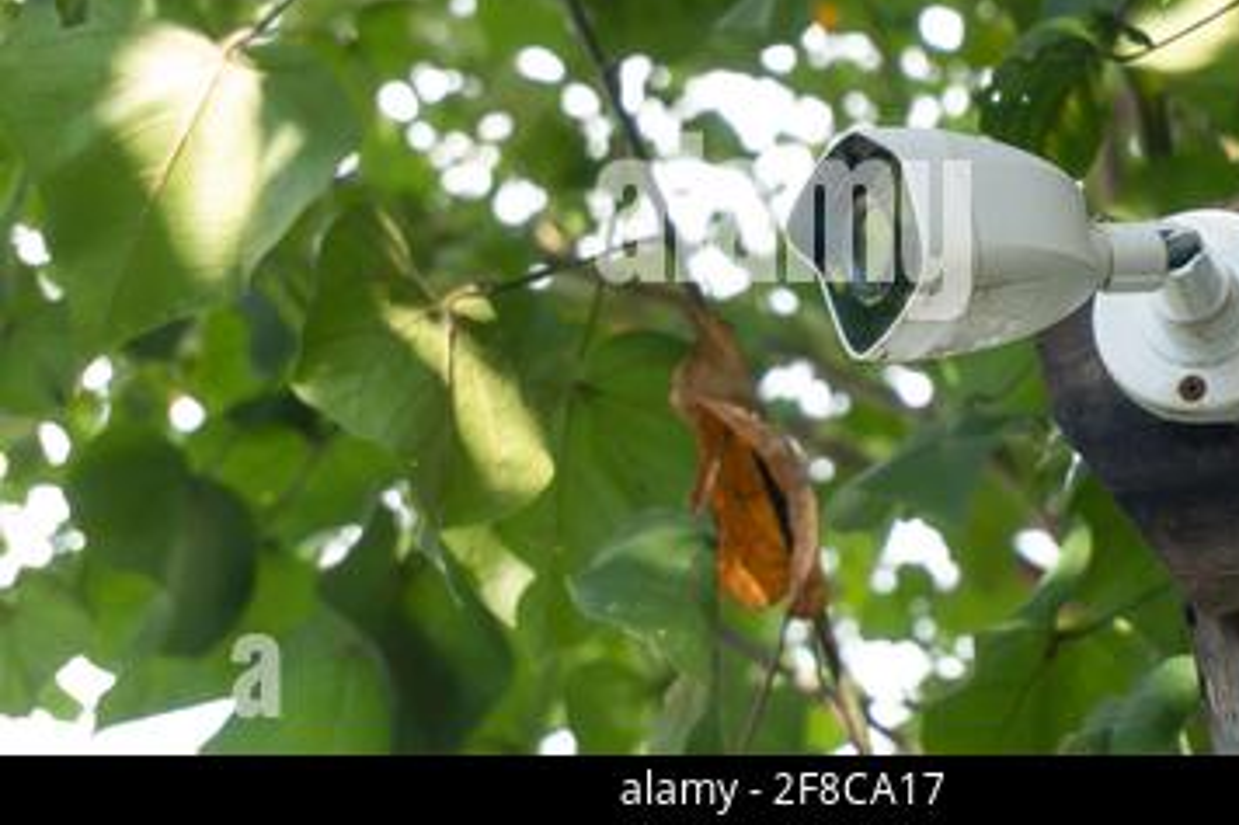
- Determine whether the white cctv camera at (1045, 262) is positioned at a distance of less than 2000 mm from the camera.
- Yes.
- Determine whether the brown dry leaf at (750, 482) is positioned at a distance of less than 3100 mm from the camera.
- Yes.
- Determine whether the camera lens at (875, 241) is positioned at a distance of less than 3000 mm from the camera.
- Yes.
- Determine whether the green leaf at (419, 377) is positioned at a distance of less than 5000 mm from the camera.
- Yes.
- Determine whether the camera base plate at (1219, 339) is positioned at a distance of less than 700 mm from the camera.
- No.
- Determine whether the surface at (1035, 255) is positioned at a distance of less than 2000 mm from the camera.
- Yes.
